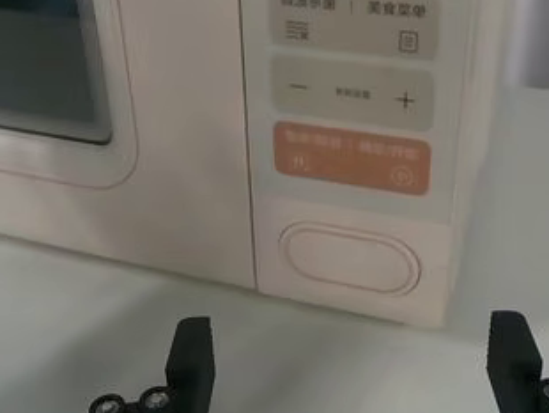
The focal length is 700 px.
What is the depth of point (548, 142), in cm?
44.2
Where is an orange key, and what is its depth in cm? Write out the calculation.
Pixel: (353, 158)
Edge pixels: (275, 147), (430, 169)
Size in the image = sqrt((430 - 275)^2 + (169 - 147)^2) = 157 px
Real size: about 5.7 cm
Distance from the camera = focal length * real size / size in the image = 700 * 5.7 / 157 = 25.4 cm
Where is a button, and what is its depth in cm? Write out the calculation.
Pixel: (353, 261)
Edge pixels: (279, 243), (421, 272)
Size in the image = sqrt((421 - 279)^2 + (272 - 243)^2) = 145 px
Real size: about 5.8 cm
Distance from the camera = focal length * real size / size in the image = 700 * 5.8 / 145 = 28.0 cm
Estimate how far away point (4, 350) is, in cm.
28.6
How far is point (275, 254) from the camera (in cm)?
28.6
